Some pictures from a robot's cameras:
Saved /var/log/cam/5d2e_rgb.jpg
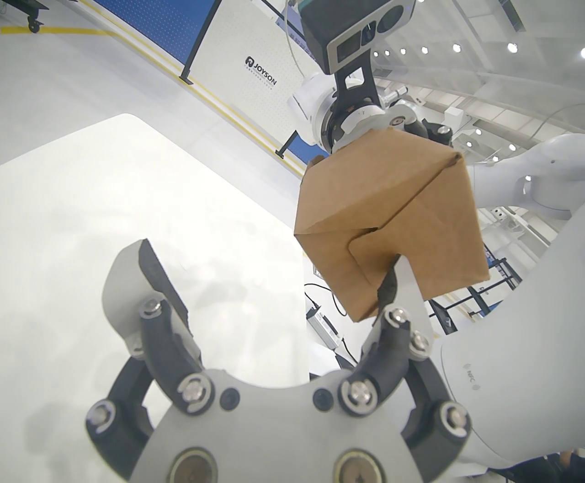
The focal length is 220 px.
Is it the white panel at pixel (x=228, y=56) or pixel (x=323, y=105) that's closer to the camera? pixel (x=323, y=105)
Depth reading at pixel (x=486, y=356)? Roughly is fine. 31 cm
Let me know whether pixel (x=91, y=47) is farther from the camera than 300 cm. no
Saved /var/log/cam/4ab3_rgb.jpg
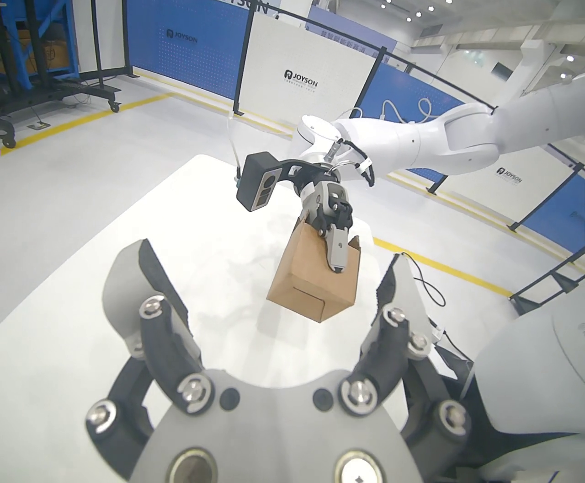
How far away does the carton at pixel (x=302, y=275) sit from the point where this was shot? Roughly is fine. 23 cm
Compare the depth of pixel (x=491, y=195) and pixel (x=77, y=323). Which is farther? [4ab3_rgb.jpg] pixel (x=491, y=195)
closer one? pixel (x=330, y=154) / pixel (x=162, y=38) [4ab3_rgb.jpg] pixel (x=330, y=154)
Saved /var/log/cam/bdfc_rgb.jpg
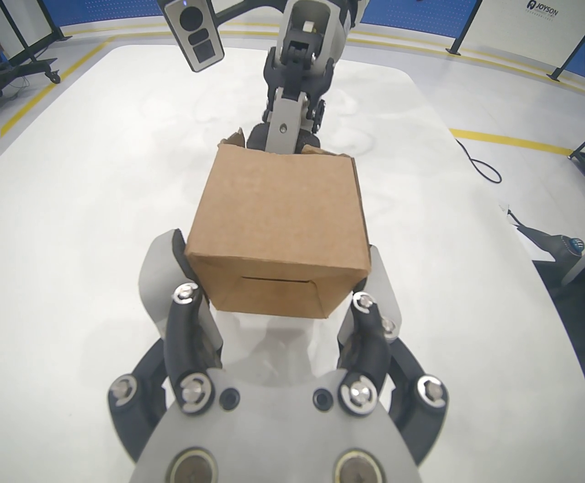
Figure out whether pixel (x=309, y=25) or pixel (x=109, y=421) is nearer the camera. pixel (x=109, y=421)
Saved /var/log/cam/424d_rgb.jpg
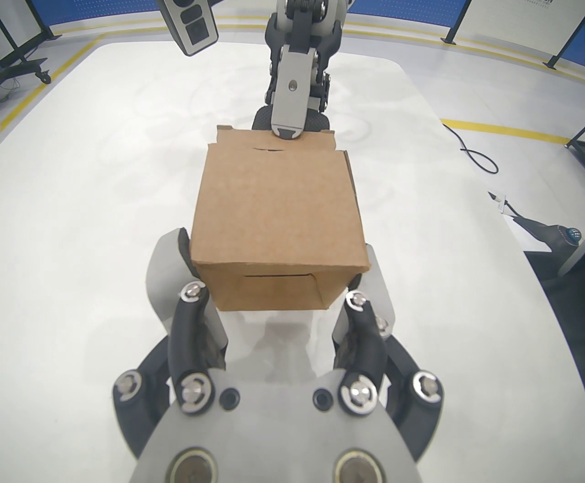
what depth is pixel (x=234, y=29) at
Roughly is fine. 204 cm
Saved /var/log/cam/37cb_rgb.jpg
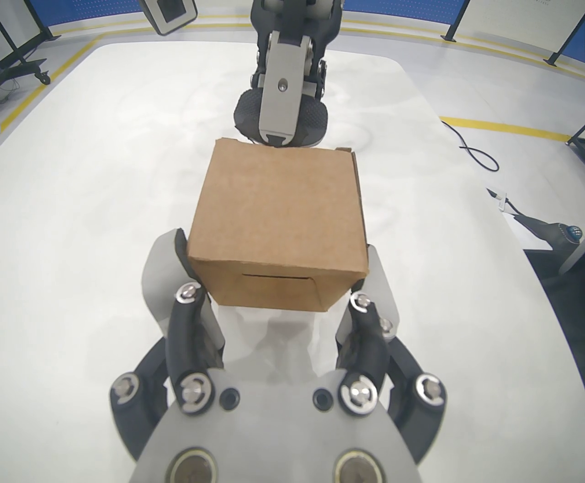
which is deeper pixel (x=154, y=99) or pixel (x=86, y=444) pixel (x=154, y=99)
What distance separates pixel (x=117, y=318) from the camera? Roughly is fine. 15 cm
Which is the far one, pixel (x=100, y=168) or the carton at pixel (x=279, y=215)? pixel (x=100, y=168)
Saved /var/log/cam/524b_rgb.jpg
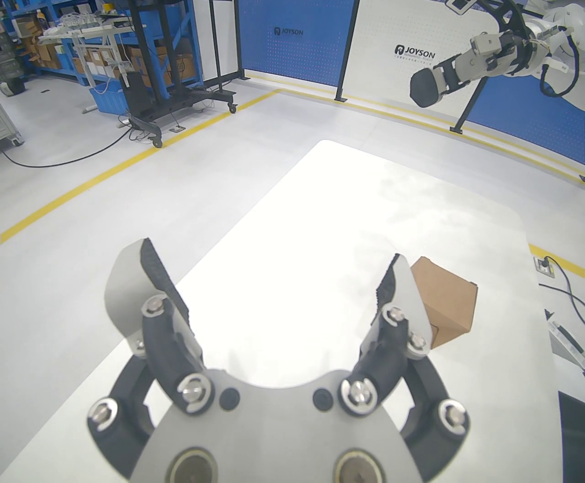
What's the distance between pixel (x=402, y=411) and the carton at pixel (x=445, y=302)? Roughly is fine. 15 cm
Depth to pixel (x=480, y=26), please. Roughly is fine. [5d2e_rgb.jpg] 312 cm
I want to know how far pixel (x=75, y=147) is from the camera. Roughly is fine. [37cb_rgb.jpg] 24 cm
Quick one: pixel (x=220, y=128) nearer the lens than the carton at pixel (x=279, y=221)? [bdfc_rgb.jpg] no
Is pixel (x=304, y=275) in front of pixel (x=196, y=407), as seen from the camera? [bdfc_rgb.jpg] no
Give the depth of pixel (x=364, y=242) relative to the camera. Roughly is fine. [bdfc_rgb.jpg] 10 cm
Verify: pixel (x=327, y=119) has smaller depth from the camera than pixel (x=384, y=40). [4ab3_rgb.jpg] yes
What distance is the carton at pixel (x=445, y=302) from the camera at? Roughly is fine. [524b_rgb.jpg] 27 cm
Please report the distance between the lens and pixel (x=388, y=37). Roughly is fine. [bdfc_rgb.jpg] 226 cm
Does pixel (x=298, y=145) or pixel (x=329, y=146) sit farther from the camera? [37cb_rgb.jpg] pixel (x=329, y=146)
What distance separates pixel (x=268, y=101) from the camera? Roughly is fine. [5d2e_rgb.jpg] 258 cm
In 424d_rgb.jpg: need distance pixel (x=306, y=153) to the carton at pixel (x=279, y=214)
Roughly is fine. 5 cm
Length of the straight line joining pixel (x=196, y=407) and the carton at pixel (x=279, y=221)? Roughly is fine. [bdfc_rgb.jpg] 7 cm
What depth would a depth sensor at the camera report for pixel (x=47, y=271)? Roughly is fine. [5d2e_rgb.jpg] 25 cm
